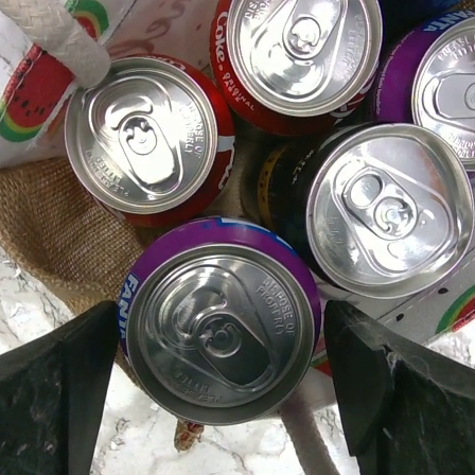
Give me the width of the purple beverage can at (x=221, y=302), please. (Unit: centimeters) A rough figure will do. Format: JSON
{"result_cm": 6}
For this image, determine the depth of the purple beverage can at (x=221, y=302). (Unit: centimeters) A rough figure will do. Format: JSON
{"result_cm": 12}
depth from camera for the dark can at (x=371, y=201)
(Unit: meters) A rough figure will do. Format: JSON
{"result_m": 0.13}
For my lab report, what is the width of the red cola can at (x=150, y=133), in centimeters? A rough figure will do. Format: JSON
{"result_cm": 6}
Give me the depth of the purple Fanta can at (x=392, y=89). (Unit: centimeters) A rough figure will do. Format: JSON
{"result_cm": 15}
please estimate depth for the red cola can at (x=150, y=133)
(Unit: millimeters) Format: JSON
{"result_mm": 145}
